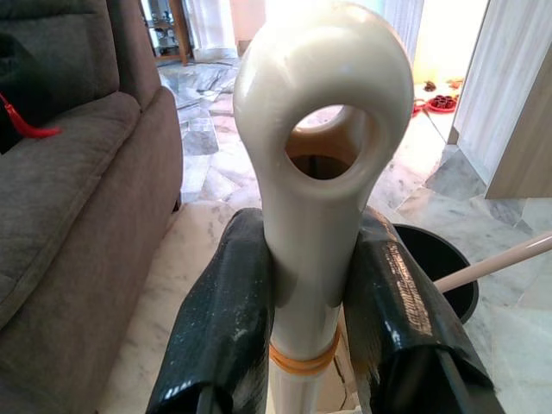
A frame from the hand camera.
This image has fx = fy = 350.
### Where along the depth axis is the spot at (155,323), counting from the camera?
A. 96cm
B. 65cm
A

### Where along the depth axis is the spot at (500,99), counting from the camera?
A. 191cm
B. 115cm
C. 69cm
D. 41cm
B

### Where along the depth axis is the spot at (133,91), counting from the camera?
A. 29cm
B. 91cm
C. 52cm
B

